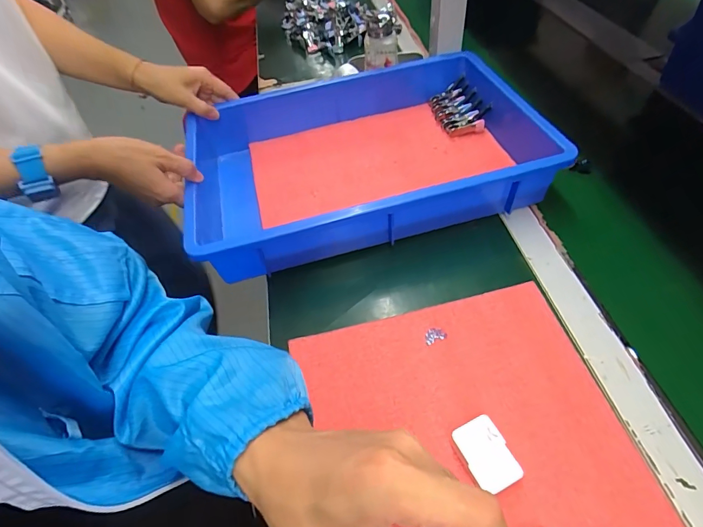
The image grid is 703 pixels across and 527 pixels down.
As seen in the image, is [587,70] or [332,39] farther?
[587,70]

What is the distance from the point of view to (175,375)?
268 millimetres

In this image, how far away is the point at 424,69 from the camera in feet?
1.985

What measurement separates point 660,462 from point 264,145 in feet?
1.920

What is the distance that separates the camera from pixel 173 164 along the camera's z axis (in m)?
0.444

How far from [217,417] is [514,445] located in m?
0.240

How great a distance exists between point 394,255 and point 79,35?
51.6cm

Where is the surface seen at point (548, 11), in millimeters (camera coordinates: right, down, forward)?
(558, -716, 1128)

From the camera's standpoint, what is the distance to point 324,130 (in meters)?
0.623

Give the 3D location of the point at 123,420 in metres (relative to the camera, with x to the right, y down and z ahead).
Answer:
(-0.170, 0.117, 0.296)

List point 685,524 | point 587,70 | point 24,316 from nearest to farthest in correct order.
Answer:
point 24,316
point 685,524
point 587,70

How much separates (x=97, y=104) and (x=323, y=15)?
1.703 feet

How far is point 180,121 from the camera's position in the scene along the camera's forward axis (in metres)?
0.584

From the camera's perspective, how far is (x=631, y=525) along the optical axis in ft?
0.946

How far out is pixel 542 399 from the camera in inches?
13.74

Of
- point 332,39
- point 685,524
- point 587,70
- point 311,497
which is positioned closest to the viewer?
point 311,497

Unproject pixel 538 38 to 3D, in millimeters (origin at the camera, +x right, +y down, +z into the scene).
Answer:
(560, -675, 1194)

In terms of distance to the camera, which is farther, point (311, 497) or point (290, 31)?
point (290, 31)

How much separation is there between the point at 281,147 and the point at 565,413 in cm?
49.2

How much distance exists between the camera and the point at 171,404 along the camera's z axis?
0.874ft

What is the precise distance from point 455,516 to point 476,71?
60.0 cm

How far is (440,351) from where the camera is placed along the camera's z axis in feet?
1.276

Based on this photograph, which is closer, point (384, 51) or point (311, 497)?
point (311, 497)
